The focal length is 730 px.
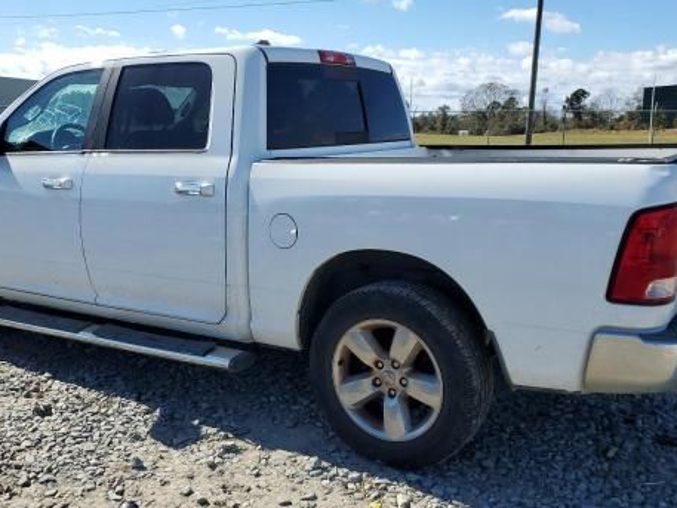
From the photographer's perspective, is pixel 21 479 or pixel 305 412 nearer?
pixel 21 479

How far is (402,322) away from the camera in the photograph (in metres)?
3.28

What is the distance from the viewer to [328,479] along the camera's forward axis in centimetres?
341

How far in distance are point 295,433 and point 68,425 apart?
1234 mm

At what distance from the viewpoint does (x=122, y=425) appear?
3922mm

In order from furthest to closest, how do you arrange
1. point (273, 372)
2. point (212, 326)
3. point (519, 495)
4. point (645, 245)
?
point (273, 372) → point (212, 326) → point (519, 495) → point (645, 245)

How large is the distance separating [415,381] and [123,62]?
256 centimetres

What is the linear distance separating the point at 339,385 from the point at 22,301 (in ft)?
8.17

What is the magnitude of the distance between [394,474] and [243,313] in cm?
110

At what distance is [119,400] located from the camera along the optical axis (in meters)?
4.23

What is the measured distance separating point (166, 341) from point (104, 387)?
704mm

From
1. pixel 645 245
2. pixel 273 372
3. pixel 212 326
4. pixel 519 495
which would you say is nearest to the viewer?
pixel 645 245

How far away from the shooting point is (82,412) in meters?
4.08

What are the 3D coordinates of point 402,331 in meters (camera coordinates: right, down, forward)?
(0.29, 0.35, 3.32)

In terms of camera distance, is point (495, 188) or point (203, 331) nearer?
point (495, 188)

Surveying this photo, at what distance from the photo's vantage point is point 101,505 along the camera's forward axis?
317 centimetres

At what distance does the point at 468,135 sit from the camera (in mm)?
27906

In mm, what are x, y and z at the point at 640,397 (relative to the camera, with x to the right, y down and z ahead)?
(1741, 829, 4301)

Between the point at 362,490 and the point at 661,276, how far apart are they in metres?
1.57

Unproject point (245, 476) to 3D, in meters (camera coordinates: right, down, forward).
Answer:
(-0.44, 1.05, 3.44)

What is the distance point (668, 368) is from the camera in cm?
289

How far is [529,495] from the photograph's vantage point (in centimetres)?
330

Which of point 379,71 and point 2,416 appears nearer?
point 2,416
